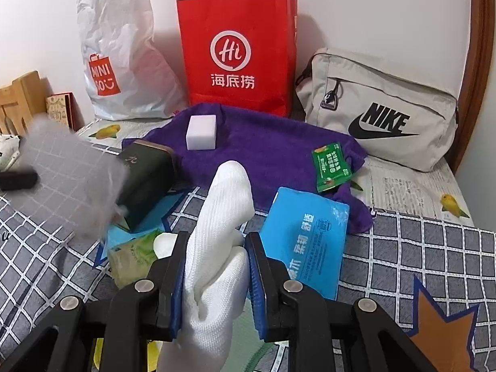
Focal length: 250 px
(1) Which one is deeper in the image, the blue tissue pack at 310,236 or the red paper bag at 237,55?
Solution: the red paper bag
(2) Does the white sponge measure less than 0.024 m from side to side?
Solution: no
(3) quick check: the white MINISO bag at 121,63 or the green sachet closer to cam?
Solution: the green sachet
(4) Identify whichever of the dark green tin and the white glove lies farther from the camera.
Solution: the dark green tin
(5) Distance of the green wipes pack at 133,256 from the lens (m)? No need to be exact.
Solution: 0.25 m
